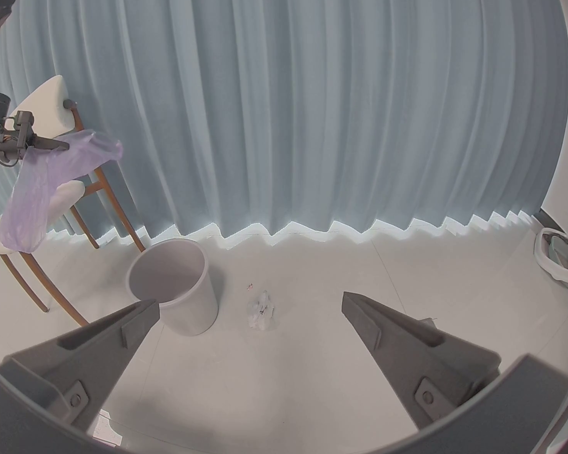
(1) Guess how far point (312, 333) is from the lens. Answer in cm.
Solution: Close to 54.8 cm.
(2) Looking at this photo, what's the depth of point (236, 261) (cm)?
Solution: Its depth is about 74.6 cm.
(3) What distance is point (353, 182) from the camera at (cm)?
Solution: Close to 73.6 cm.
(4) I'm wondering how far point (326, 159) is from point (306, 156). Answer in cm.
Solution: Somewhere around 7.4 cm.
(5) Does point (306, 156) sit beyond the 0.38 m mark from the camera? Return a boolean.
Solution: True
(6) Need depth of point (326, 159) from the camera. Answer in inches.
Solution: Close to 26.7 in.
